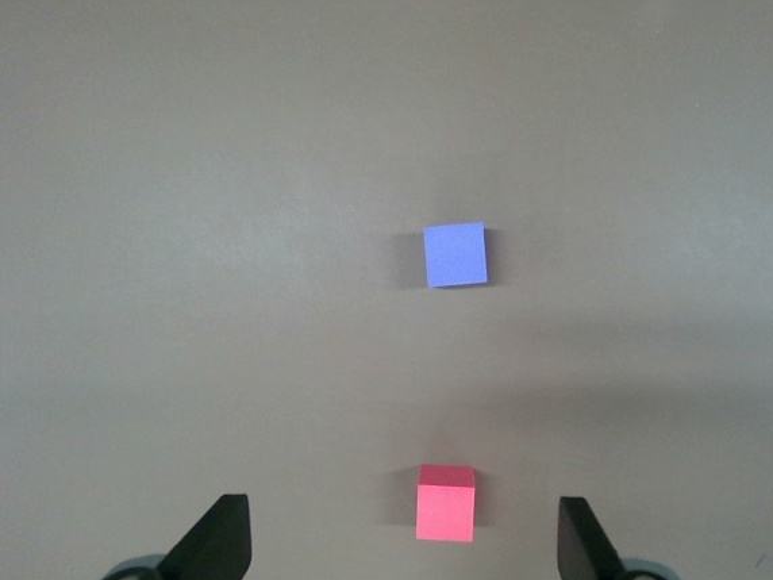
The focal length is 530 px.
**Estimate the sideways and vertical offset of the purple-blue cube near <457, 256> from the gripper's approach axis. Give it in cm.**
right: 3.1 centimetres and up: 10.3 centimetres

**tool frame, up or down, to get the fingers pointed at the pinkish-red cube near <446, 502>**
down

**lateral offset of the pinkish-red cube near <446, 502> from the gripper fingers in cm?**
right: 2.0 centimetres

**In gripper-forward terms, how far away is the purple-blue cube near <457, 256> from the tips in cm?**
about 37.6 centimetres

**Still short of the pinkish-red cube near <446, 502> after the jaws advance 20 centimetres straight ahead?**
yes

